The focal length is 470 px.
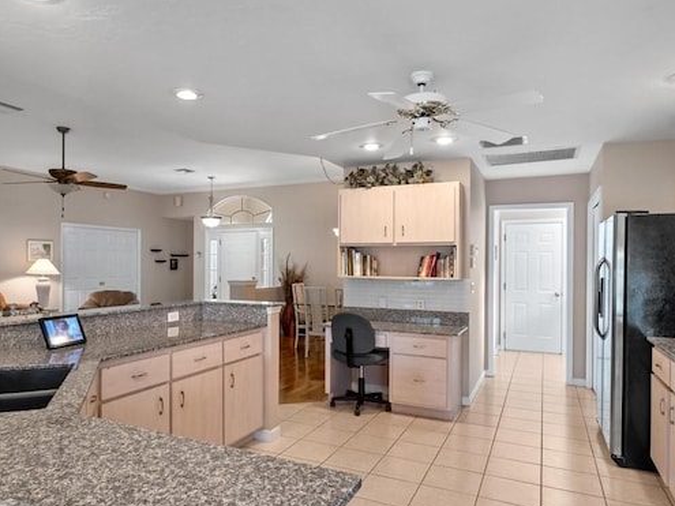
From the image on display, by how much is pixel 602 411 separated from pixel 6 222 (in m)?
7.31

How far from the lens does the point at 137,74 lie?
2581 millimetres

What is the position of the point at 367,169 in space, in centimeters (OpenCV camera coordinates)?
(30, -85, 491)

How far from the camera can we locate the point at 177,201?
8852mm

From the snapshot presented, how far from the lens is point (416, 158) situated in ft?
15.8

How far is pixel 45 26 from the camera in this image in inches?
80.6

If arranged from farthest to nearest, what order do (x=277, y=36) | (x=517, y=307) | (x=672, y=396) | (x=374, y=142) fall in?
(x=517, y=307)
(x=374, y=142)
(x=672, y=396)
(x=277, y=36)

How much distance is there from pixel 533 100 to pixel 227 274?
7.09 m

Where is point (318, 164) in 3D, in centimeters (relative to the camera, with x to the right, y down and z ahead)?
(-27, -121, 647)

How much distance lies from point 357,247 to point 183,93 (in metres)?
2.62

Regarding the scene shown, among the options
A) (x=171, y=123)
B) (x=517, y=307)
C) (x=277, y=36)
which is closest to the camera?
(x=277, y=36)

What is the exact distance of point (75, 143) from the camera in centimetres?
507

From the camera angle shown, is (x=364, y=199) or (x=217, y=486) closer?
(x=217, y=486)

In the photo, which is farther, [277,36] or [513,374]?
[513,374]

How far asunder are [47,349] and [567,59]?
3.10 metres

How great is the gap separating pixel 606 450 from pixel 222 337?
294cm

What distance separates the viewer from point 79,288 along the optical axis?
7390 millimetres

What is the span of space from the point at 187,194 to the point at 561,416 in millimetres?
7029

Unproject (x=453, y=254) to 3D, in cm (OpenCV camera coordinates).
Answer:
(110, 1, 462)

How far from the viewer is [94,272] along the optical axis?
7655mm

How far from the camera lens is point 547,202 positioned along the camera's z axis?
5787mm

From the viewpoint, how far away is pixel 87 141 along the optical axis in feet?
16.3

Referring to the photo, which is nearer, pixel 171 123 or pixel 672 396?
pixel 672 396
